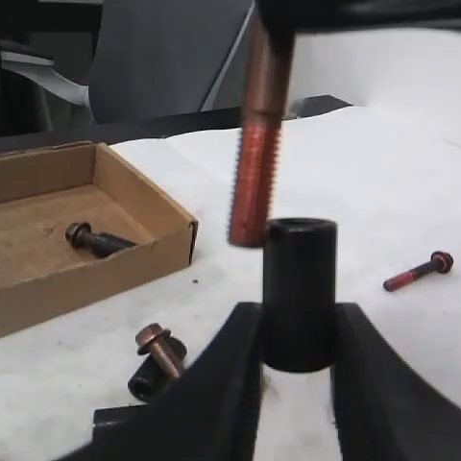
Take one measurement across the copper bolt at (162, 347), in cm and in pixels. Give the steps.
Real size ≈ 2.8 cm
Opposite edges: (140, 331), (181, 362)
Apparent size = √((181 − 140)² + (362 − 331)²) = 51 px
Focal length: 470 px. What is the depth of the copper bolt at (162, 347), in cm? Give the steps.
Depth = focal length × real size ÷ apparent size = 470 × 2.8 ÷ 51 = 25.8 cm
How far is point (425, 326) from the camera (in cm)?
34.3
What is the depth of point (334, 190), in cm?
50.8
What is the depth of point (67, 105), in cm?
160.1
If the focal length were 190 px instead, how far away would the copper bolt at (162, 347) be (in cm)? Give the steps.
Depth = focal length × real size ÷ apparent size = 190 × 2.8 ÷ 51 = 10.4 cm
